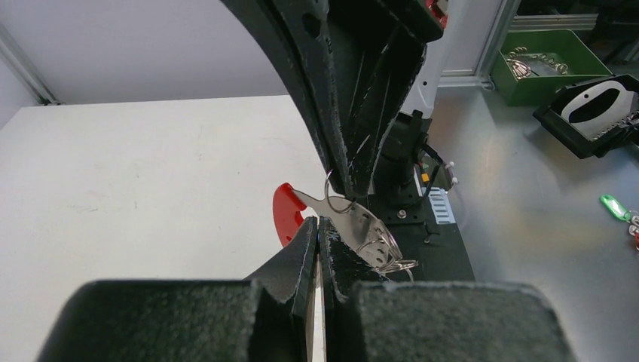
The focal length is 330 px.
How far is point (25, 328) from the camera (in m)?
0.409
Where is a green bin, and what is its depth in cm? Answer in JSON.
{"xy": [531, 90], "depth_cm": 64.4}
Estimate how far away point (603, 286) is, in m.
0.430
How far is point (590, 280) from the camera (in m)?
0.435
